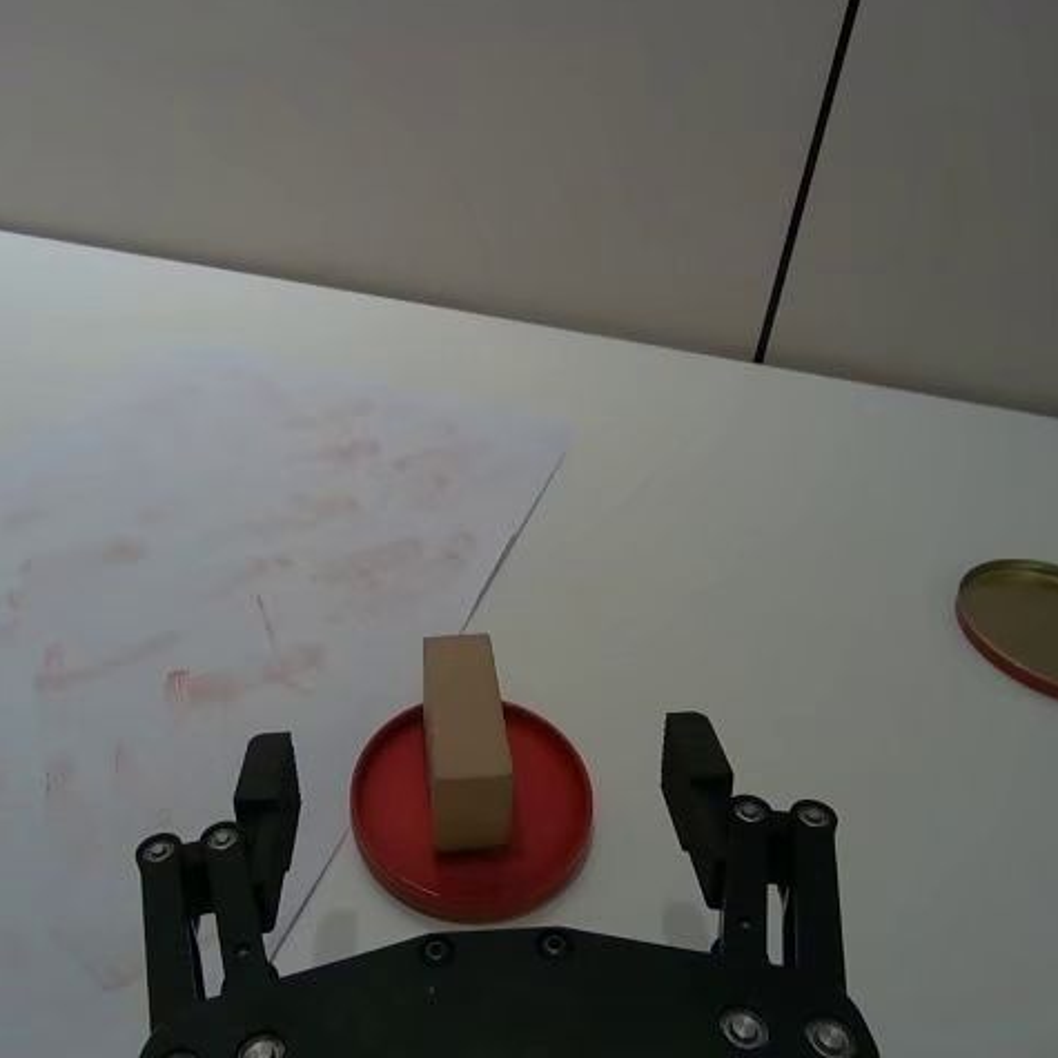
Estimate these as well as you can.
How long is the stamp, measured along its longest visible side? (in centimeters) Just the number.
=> 5.3
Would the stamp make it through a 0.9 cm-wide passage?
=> No
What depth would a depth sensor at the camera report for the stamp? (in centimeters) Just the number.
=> 20.9
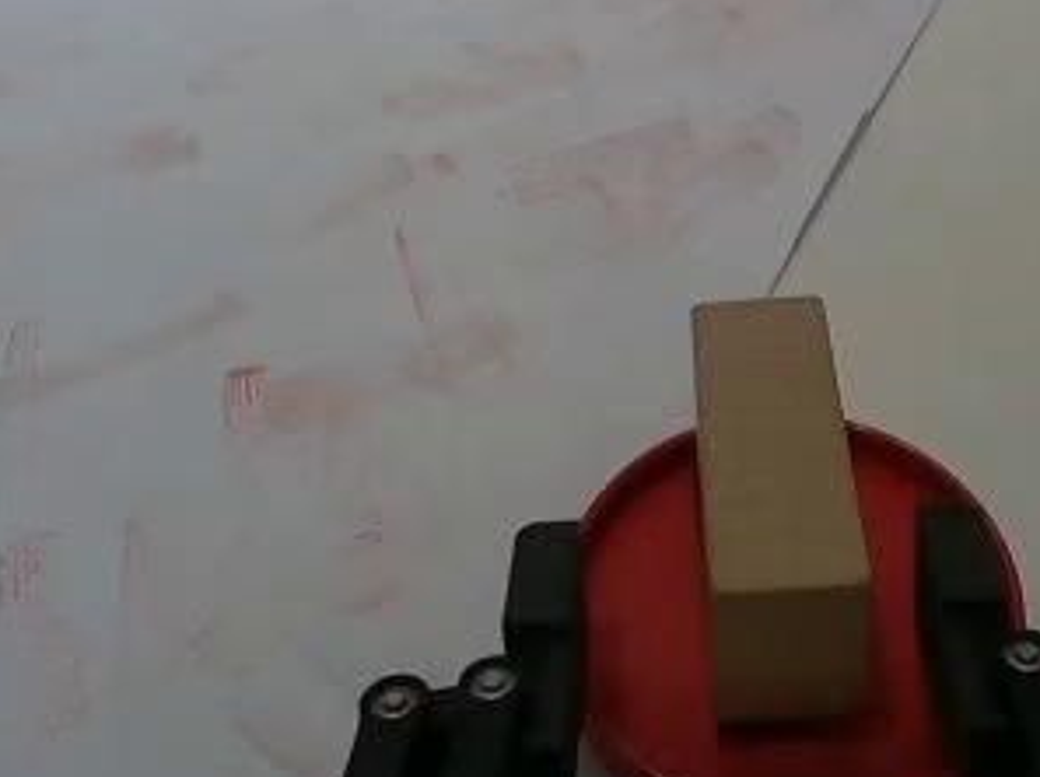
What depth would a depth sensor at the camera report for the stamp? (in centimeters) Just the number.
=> 16.9
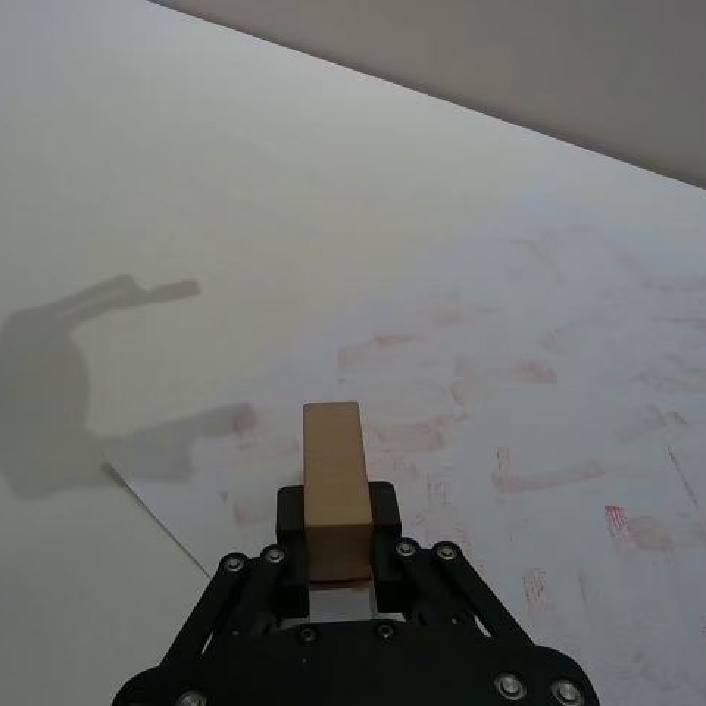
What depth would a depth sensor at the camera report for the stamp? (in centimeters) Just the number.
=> 16.7
